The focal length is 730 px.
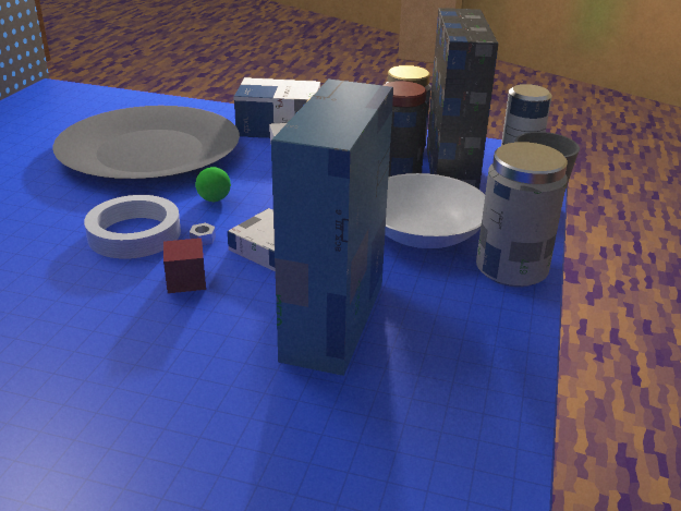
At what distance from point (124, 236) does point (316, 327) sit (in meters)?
0.282

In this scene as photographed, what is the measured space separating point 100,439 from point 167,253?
0.706ft

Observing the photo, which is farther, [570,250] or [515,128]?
[570,250]

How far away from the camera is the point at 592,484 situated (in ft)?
4.655

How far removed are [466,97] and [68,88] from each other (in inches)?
28.61

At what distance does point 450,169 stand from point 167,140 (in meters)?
0.422

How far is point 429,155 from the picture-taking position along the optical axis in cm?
100.6

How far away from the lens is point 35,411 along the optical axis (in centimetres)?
60.9

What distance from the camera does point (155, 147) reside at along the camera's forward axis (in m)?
1.036

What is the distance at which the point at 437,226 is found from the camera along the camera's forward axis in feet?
2.840

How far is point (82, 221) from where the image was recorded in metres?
0.867

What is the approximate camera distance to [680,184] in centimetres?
252.1

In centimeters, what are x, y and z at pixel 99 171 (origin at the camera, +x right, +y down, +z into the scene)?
(-31.1, -10.9, 94.7)

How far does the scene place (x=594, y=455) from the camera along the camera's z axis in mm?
1479

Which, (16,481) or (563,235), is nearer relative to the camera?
(16,481)

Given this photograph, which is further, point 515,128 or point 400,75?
point 400,75

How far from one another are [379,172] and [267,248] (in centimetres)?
18.1

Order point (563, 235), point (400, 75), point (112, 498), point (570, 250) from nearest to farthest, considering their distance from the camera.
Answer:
point (112, 498) < point (563, 235) < point (400, 75) < point (570, 250)

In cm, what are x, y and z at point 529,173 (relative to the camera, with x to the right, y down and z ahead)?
(18.2, -7.9, 69.5)

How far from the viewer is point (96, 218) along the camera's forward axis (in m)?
0.826

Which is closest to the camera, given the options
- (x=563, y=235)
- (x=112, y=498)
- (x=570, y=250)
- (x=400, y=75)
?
(x=112, y=498)

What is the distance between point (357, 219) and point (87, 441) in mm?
275

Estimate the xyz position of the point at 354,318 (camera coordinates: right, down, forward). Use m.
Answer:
(0.013, 0.056, 0.652)
